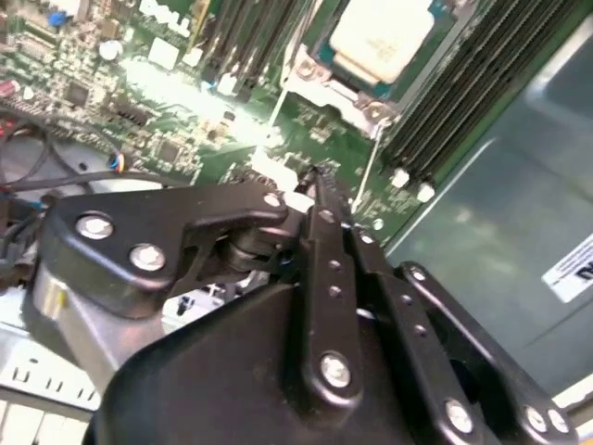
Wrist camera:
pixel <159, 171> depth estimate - 23.9 cm.
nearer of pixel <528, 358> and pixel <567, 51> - Pixel <528, 358>.
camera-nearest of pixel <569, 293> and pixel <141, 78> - Pixel <569, 293>.
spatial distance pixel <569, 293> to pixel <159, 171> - 22.6 cm.
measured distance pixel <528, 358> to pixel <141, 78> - 23.5 cm.
